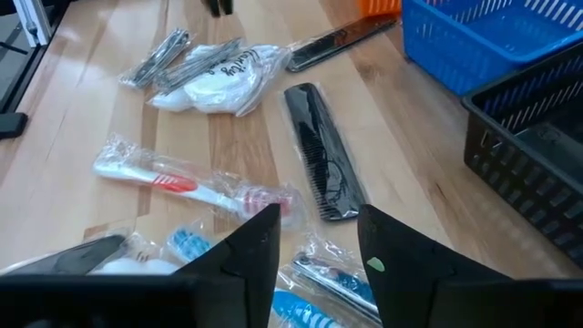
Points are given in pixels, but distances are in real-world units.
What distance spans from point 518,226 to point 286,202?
13.3cm

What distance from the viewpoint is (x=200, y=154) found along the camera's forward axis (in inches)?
8.81

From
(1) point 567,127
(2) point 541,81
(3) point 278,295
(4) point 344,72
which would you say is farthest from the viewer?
(4) point 344,72

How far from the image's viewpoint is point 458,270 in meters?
0.06

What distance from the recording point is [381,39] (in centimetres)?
28.0

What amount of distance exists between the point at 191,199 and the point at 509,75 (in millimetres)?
203

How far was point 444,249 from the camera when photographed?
71 mm

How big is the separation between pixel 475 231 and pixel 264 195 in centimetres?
12.6

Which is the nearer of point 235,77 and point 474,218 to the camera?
point 474,218

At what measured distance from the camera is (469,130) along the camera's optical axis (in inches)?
6.45

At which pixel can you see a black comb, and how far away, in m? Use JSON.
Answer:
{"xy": [321, 164], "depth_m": 0.204}

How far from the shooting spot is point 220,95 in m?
0.23

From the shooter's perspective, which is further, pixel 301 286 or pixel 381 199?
pixel 381 199

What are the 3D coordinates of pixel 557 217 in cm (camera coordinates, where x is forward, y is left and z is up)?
(14.1, -12.7, -2.5)

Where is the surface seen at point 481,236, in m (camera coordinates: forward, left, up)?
(0.165, -0.106, -0.040)

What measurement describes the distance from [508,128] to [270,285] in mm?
186

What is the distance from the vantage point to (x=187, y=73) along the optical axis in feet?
0.82

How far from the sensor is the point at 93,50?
0.33 meters
